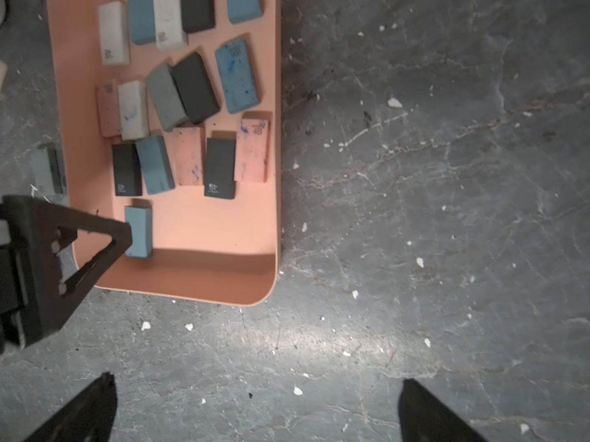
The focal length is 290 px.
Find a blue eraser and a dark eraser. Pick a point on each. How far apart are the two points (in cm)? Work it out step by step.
Blue eraser: at (231, 55), depth ≈ 21.7 cm
Dark eraser: at (191, 78), depth ≈ 22.8 cm
Offset across the image ≈ 3.4 cm
Depth offset = 22.8 − 21.7 = 1.1 cm
Total distance = √(offset across the image² + depth offset²) = √(3.4² + 1.1²) = 3.6 cm
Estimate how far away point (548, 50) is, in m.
0.172
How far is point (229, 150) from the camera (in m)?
0.228
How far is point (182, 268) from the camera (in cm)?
26.9
